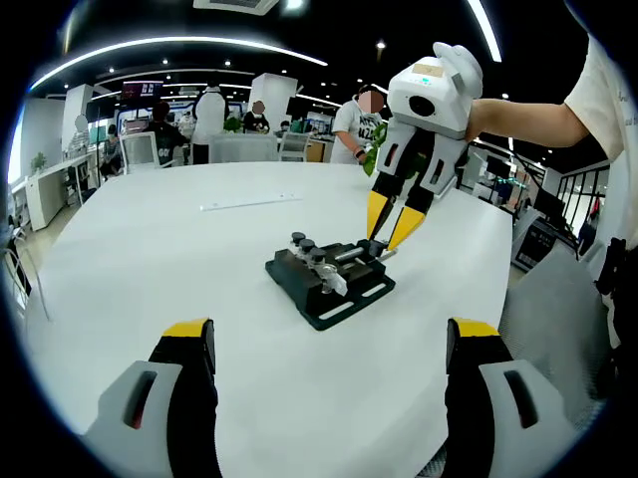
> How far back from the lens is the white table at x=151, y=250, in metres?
I'd say 0.275 m.
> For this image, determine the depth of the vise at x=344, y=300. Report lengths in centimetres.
Roughly 26.4 cm.
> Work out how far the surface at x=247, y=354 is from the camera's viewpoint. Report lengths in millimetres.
I'd say 173 mm.
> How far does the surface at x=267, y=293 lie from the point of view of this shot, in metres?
The camera is 0.260 m from the surface at x=267, y=293.
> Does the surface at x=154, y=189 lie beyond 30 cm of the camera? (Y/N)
Y
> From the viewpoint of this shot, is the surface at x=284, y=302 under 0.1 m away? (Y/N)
N
